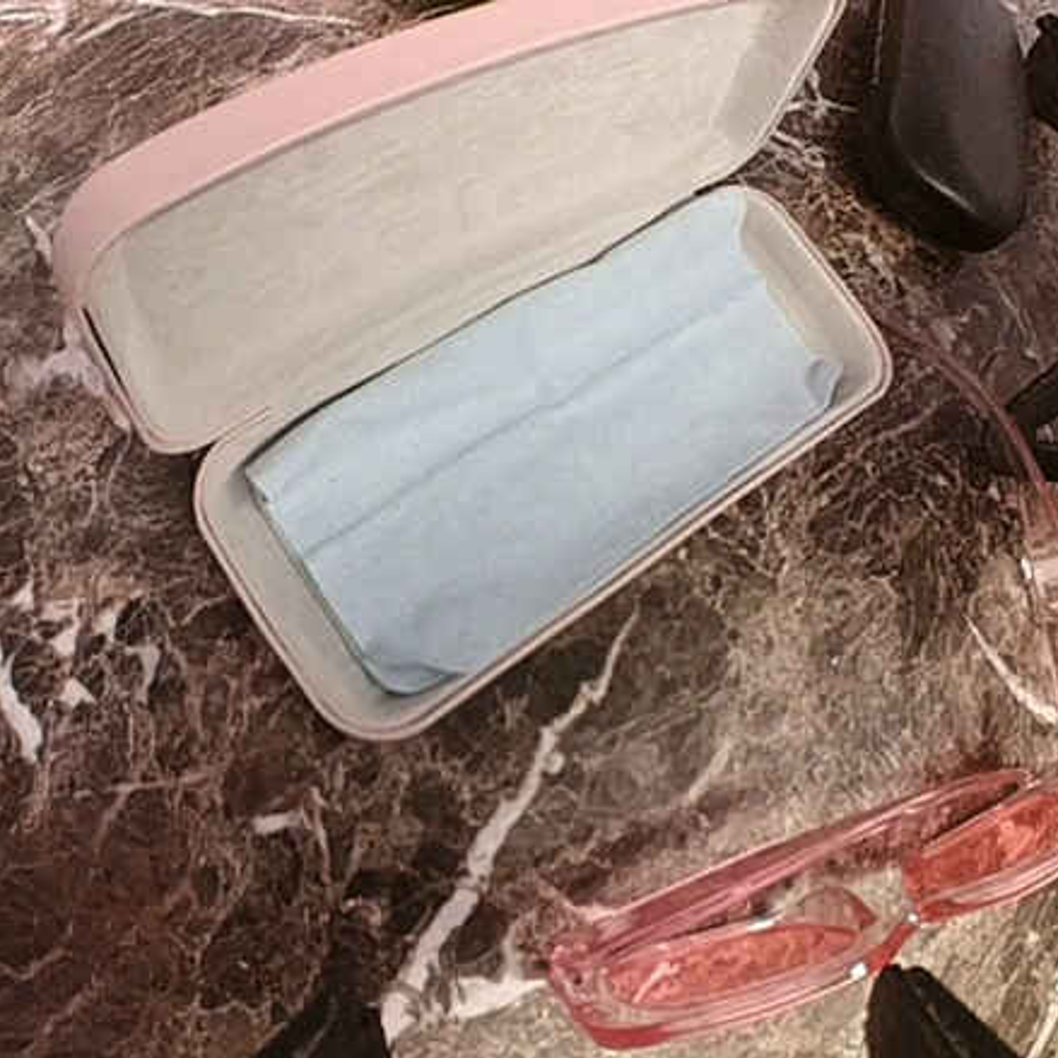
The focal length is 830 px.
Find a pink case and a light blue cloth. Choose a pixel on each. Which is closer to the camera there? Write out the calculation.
Pink case: pixel (319, 227), depth ≈ 13.2 cm
Light blue cloth: pixel (468, 492), depth ≈ 17.0 cm
Comparison: 13.2 < 17.0
Closer to the camera: pink case
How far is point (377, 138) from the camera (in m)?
0.121
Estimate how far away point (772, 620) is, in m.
0.192
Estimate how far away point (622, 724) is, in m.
0.175
